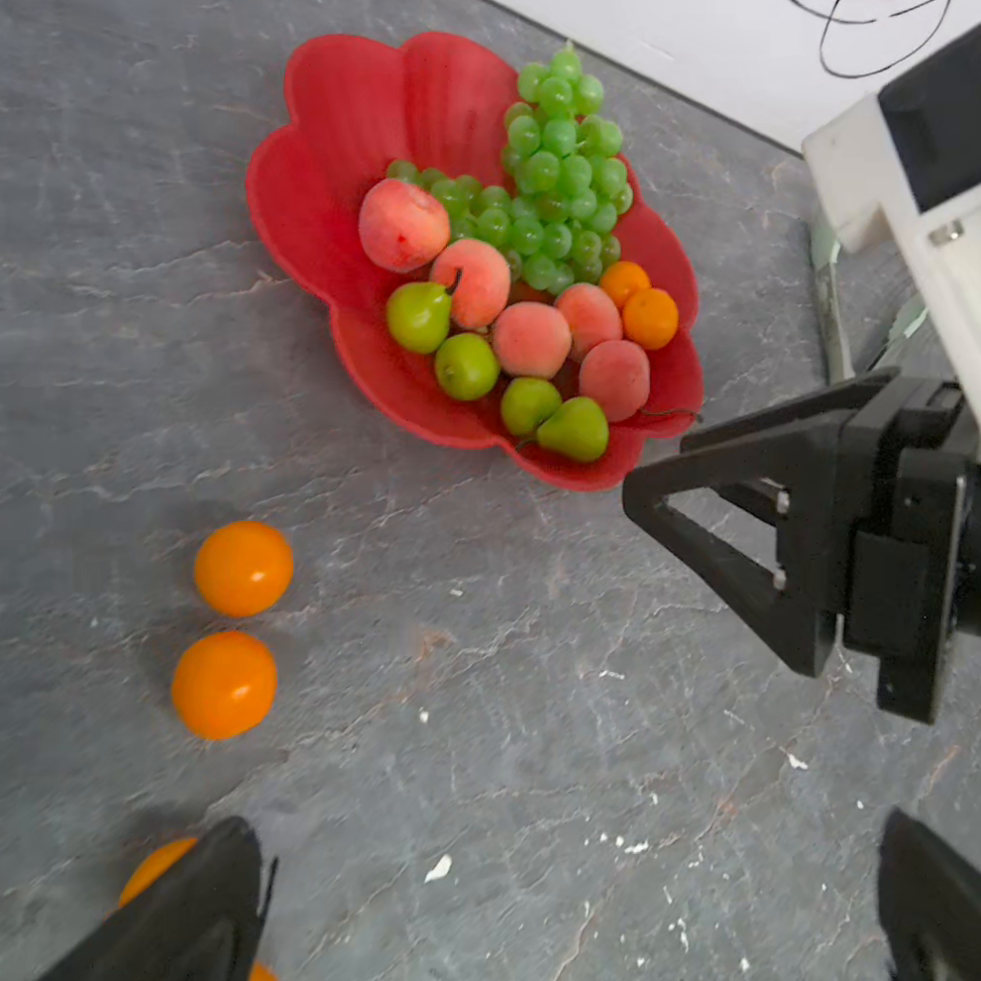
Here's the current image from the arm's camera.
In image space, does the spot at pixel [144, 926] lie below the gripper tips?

Yes.

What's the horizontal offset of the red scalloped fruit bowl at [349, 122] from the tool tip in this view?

It comes to 11.2 cm left.

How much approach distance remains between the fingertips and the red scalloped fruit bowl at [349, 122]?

Roughly 31.0 cm ahead of the tips.

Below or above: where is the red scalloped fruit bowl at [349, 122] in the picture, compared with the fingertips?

The red scalloped fruit bowl at [349, 122] appears above the fingertips in the picture.

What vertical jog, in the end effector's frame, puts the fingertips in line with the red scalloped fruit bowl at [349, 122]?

Nudge it 8.1 cm up.

